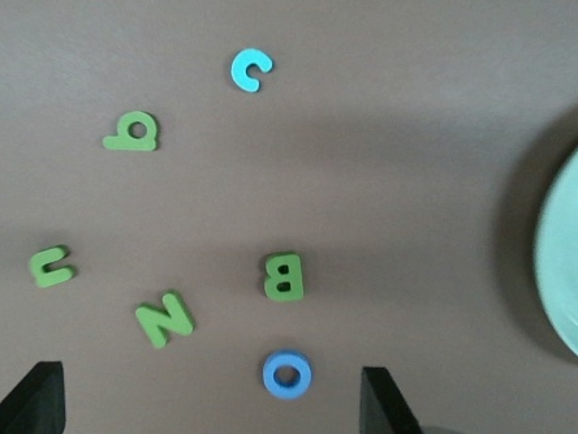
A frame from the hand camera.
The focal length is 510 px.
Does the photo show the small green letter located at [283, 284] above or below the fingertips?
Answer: The small green letter located at [283, 284] appears above the fingertips in the photo.
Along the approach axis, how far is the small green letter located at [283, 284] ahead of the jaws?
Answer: 17.2 centimetres along the approach axis.
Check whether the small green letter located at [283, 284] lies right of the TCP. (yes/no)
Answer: yes
